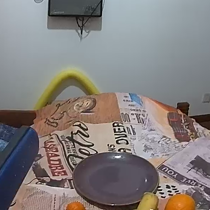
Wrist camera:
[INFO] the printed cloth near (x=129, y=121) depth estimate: 0.809 m
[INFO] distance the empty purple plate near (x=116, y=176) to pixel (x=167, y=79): 1.463 m
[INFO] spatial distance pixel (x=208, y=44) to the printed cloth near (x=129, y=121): 1.394 m
